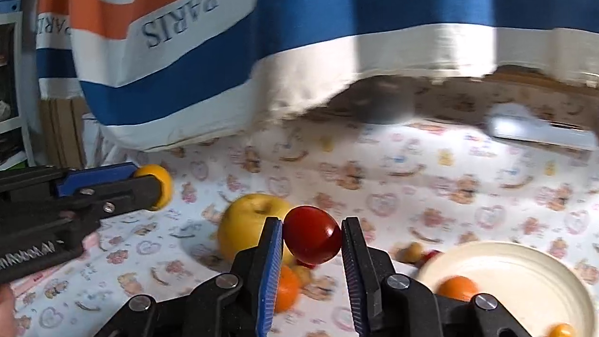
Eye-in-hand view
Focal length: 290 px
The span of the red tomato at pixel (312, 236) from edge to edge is 0.023m.
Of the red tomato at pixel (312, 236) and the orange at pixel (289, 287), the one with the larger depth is the orange.
